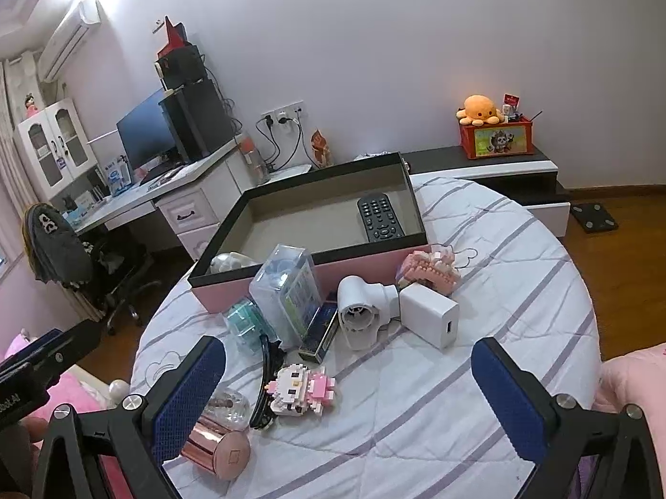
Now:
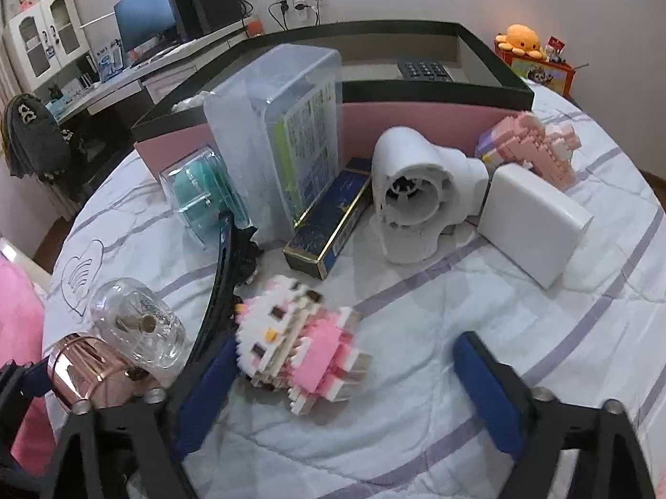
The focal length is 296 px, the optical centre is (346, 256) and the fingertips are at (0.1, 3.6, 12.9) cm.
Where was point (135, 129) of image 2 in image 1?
[189, 279]
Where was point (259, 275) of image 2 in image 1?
[286, 364]
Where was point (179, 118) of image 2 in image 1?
[222, 276]
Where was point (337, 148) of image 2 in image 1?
[318, 292]
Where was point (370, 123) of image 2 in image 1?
[334, 273]
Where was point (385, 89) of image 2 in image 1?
[338, 254]
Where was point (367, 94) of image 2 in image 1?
[329, 258]
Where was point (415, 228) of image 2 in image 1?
[365, 330]
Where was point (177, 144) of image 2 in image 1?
[225, 293]
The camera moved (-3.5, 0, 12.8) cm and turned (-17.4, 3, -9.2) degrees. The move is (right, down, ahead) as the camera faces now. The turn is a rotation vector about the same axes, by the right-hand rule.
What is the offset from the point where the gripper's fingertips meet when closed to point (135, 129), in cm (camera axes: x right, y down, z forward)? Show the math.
In image 1: (189, 279)
Lens distortion: too large to triangulate
Depth ≈ 16.6 cm
Right of the camera ≈ -15.9 cm
Down from the camera ≈ -9.7 cm
From the fingertips = (right, down, depth) - fingertips = (-15.9, -9.7, 16.6) - (0.1, 3.6, 12.9) = (-16.0, -13.3, 3.7) cm
If I closed now, would that point be between the fingertips? no
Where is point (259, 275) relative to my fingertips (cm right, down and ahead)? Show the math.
In image 1: (286, 364)
Lens distortion: too large to triangulate
Depth ≈ 14.1 cm
Right of the camera ≈ -4.3 cm
Down from the camera ≈ 0.9 cm
From the fingertips = (right, down, depth) - fingertips = (-4.3, 0.9, 14.1) - (0.1, 3.6, 12.9) = (-4.4, -2.7, 1.2) cm
If I closed now, would that point be between the fingertips? no
